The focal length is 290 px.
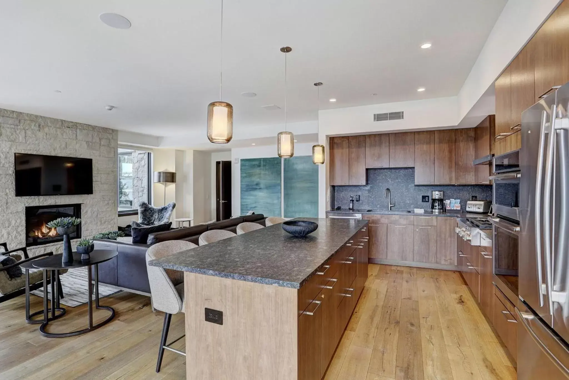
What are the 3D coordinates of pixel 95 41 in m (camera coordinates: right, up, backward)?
(-1.83, 1.43, -2.80)

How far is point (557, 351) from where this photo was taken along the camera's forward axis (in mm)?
1306

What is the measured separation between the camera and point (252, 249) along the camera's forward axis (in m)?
2.18

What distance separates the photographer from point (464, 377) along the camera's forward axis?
206 cm

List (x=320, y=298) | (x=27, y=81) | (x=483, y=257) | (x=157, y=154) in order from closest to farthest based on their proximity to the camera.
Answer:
(x=320, y=298), (x=483, y=257), (x=27, y=81), (x=157, y=154)

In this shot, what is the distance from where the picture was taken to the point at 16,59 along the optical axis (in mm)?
3119

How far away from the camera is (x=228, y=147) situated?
8234 millimetres

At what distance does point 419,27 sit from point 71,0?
2.87 meters

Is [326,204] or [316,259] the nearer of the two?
[316,259]

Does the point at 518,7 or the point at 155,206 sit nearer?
the point at 518,7

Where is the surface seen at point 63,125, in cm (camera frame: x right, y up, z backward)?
(-451, 130, -591)

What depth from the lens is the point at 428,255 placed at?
4715 millimetres

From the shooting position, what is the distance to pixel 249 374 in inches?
62.1

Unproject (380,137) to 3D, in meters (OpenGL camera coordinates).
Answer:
(1.75, 0.96, -5.29)

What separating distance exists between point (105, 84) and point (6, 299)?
277 centimetres

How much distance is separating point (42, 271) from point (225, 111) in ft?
9.36

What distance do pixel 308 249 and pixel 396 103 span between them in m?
3.77

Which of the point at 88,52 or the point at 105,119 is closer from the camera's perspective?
the point at 88,52

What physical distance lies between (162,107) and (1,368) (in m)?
4.05

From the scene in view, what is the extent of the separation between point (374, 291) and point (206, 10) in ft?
11.7

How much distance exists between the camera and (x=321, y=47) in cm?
296

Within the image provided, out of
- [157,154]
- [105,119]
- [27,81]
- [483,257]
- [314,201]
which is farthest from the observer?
[157,154]

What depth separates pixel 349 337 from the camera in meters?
2.60
